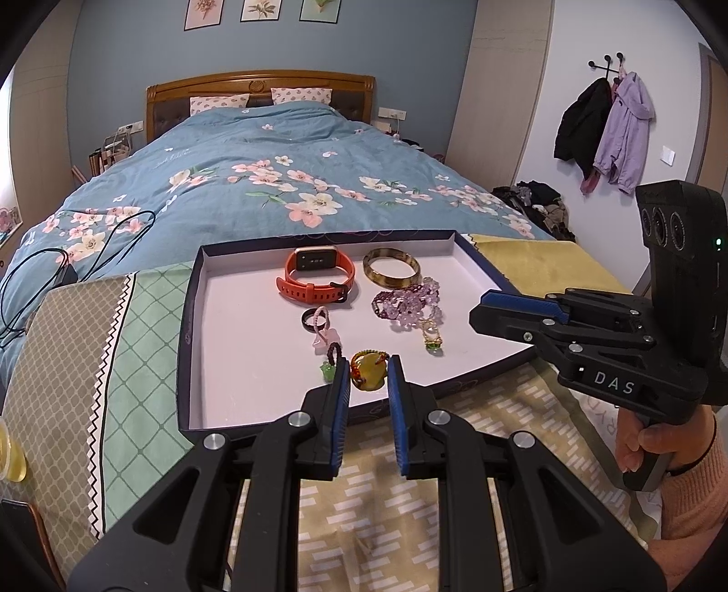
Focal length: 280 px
point (440, 436) camera distance: 7.4 centimetres.
spatial distance point (391, 472) to point (267, 115): 193.8 centimetres.
lens-to-point (481, 284) distance: 30.7 centimetres.
point (391, 472) depth: 14.5 centimetres.
point (416, 502) z-depth: 13.0 centimetres.
camera-nearest of point (267, 115) and point (508, 363): Point (508, 363).
distance point (440, 436) to point (416, 502): 9.8 centimetres.
point (490, 205) distance from lens: 84.6 centimetres.
